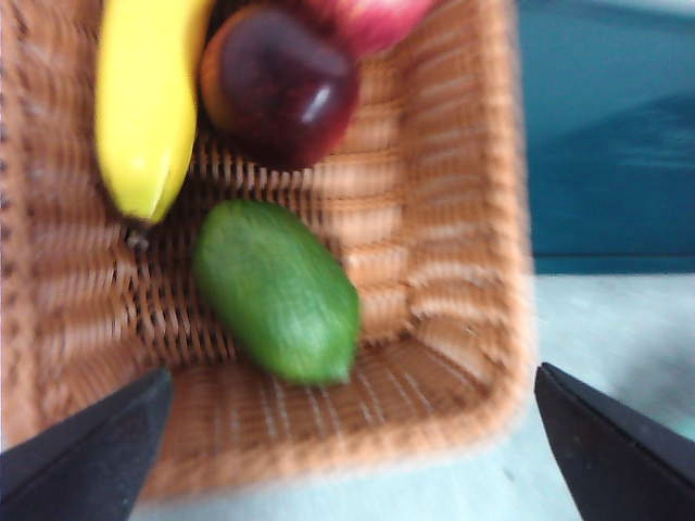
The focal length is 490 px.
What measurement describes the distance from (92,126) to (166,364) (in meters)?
0.108

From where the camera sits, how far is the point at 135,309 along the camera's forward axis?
22.5 cm

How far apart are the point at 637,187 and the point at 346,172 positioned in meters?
0.185

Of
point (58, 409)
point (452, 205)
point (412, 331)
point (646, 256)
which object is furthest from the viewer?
point (646, 256)

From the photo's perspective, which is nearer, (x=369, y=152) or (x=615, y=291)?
(x=369, y=152)

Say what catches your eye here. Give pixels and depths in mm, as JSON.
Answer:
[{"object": "avocado", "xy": [277, 291], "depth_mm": 194}, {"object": "banana", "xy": [147, 98], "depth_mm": 192}, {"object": "basket", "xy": [434, 272], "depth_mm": 238}]

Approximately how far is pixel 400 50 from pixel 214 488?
8.38 inches

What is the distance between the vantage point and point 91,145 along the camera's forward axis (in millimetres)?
198

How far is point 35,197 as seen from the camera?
0.561 feet

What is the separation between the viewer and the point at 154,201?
0.198 m

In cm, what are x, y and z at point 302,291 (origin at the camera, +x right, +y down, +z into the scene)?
(-2.1, 1.2, 19.6)

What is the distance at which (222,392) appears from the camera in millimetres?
216

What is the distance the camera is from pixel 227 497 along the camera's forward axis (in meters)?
0.241

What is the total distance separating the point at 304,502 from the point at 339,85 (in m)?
0.201

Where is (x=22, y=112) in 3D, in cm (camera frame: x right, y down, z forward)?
(-11.4, -5.1, 16.9)

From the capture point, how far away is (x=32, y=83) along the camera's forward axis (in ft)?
0.567

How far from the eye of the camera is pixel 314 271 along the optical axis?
201mm

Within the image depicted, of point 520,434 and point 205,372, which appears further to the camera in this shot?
point 520,434
